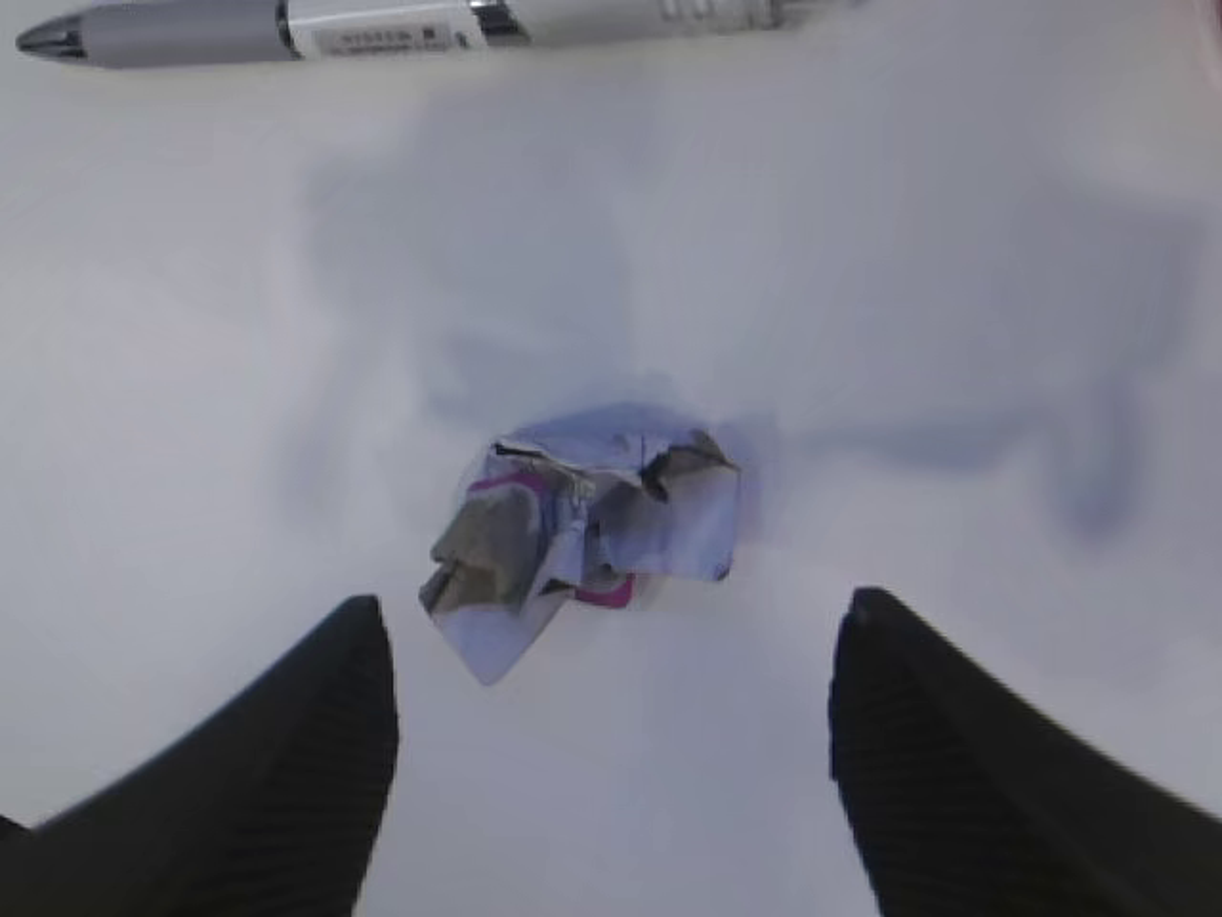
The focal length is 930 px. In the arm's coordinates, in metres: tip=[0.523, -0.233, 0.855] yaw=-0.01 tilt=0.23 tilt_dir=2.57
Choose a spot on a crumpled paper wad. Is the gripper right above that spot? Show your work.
Crumpled paper wad: at (575, 537)
Where the gripper would land: (646, 502)
Error right in the picture ≈ -0.011 m
Error up in the picture ≈ -0.004 m
Picture right, in the arm's axes = (cos(yaw), sin(yaw)) = (cos(-0.01), sin(-0.01)) = (1.000, -0.010)
Picture up, in the arm's axes = (-sin(yaw), cos(yaw)) = (0.010, 1.000)
Move = error right * picture right + error up * picture up = -0.011 * (1.000, -0.010) + (-0.004) * (0.010, 1.000) = (-0.011, -0.004) m
New position = tip + move = (0.523, -0.233) + (-0.011, -0.004) = (0.512, -0.237) m
Length of the move = sqrt((-0.011)^2 + (-0.004)^2) = 0.012 m
Lined up (within 0.02 m)? 0.012 < 0.02, so yes
